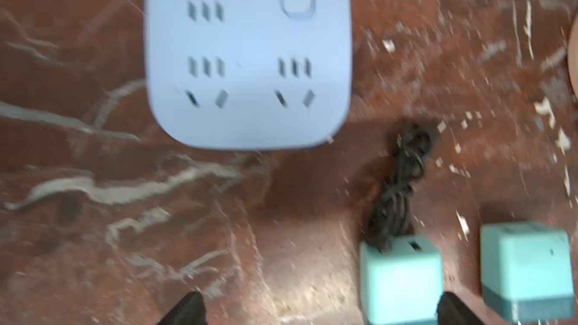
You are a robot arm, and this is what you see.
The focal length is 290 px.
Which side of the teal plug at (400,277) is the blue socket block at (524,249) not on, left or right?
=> Left
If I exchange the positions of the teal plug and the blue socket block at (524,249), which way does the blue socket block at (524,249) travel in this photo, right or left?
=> Left
